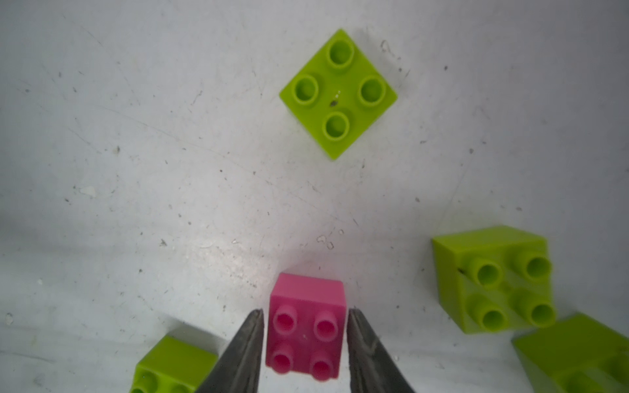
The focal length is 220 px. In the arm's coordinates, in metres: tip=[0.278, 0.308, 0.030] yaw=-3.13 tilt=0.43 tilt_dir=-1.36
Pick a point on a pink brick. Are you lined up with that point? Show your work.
Pink brick: pixel (306, 327)
Going straight down, the gripper lands at: (309, 321)
Error right in the picture ≈ 0.000 m
Error up in the picture ≈ 0.003 m
Picture right, in the arm's axes = (cos(yaw), sin(yaw)) = (cos(-3.13), sin(-3.13)) = (-1.000, -0.012)
Picture up, in the arm's axes = (-sin(yaw), cos(yaw)) = (0.012, -1.000)
Move = error right · picture right + error up · picture up = 0.000 · (-1.000, -0.012) + 0.003 · (0.012, -1.000) = (0.000, -0.003) m
Goal = tip + move = (0.278, 0.308) + (0.000, -0.003) = (0.278, 0.305) m
Distance to move = √(0.000² + (-0.003)²) = 0.003 m
Lined up (within 0.02 m)? 0.003 < 0.02, so yes
